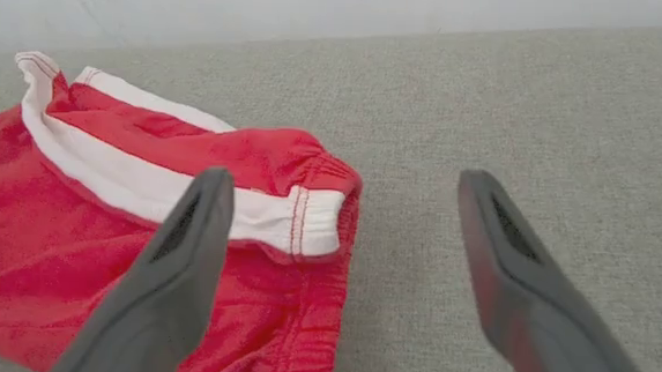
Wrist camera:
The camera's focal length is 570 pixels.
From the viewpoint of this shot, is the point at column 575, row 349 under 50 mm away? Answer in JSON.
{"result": false}

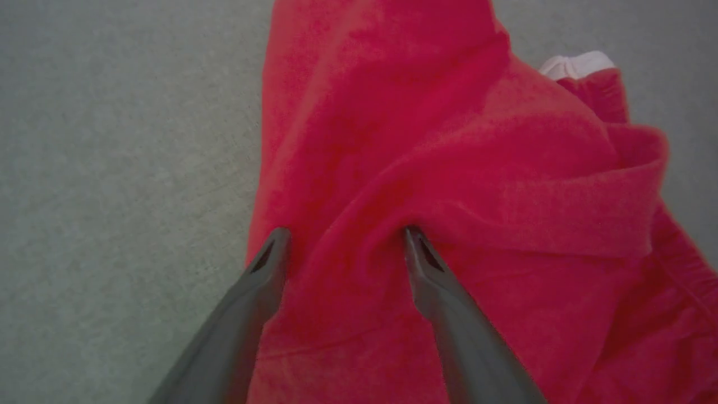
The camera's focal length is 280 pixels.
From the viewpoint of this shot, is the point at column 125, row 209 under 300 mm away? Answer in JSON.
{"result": true}

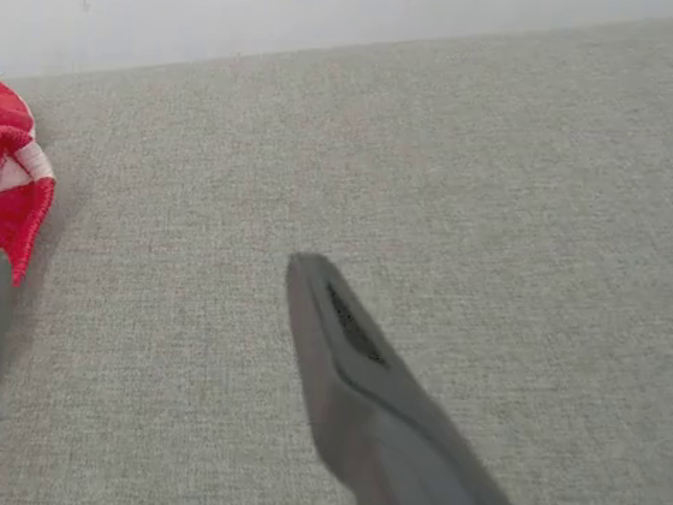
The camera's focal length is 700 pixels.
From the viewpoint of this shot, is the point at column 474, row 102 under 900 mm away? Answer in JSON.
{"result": true}

